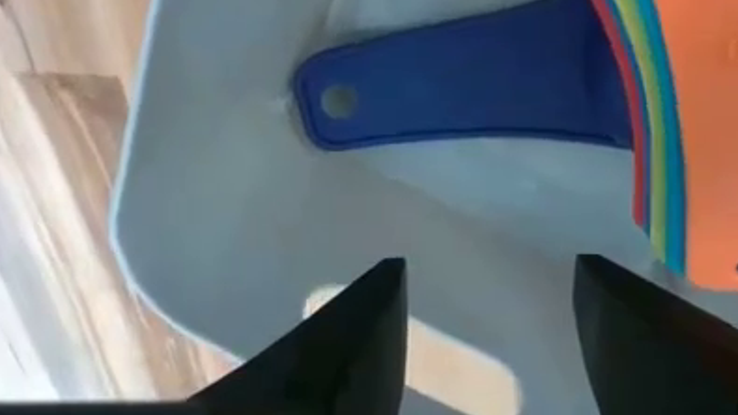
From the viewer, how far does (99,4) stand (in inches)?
7.54

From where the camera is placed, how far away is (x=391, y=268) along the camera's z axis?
100 mm

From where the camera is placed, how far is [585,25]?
5.78 inches

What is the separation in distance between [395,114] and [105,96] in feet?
0.335

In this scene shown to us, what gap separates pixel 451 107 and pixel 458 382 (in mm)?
118

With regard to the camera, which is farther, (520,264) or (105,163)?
(105,163)

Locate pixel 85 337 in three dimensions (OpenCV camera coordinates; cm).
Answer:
(-12.5, 5.7, 28.5)

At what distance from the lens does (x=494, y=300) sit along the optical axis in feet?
0.659

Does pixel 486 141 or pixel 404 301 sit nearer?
pixel 404 301

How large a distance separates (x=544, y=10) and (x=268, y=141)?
8.7 centimetres

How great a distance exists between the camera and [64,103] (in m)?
0.216

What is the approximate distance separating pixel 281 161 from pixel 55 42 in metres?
0.088

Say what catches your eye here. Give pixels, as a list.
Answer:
- basket (202,210)

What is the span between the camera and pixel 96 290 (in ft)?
0.871

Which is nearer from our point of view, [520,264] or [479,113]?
[479,113]

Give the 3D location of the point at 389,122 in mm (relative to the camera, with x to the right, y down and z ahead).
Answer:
(6, -25, 177)

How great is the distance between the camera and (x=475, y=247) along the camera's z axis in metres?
0.198

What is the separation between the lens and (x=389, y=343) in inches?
3.36
